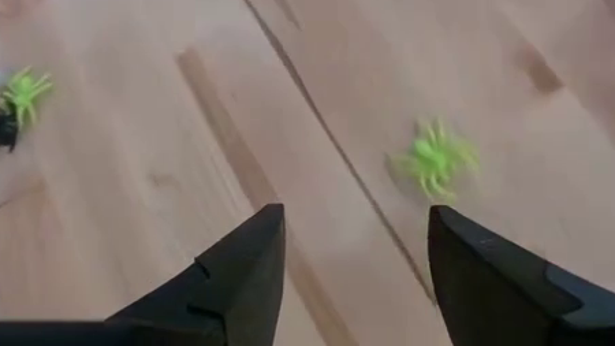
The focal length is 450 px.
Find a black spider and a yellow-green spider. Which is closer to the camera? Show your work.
Black spider: at (3, 123), depth ≈ 22.9 cm
Yellow-green spider: at (440, 155), depth ≈ 17.4 cm
Depths: 17.4 < 22.9
Answer: yellow-green spider
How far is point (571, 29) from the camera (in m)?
0.172
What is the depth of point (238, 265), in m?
0.073
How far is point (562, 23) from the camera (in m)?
0.173
